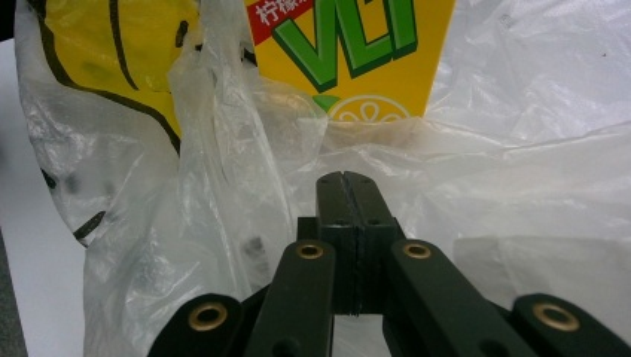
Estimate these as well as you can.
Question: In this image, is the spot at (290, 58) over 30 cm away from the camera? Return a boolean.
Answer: False

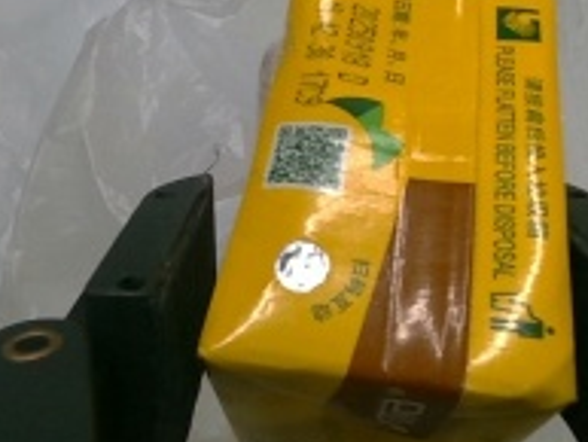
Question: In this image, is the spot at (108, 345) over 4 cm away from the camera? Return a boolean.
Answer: True

